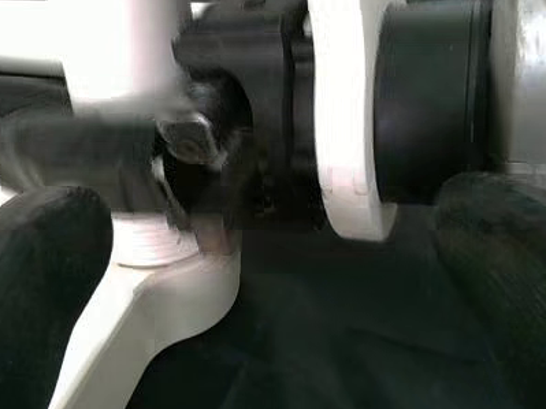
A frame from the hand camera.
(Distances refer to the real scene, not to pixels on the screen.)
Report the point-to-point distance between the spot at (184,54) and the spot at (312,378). 5 inches.
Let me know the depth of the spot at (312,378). 8 inches.
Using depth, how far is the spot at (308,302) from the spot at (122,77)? 5 inches.
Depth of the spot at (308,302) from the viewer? 9 inches.
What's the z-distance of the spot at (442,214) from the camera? 4 inches.
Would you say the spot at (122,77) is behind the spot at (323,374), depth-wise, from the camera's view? No.
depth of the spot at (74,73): 6 inches.
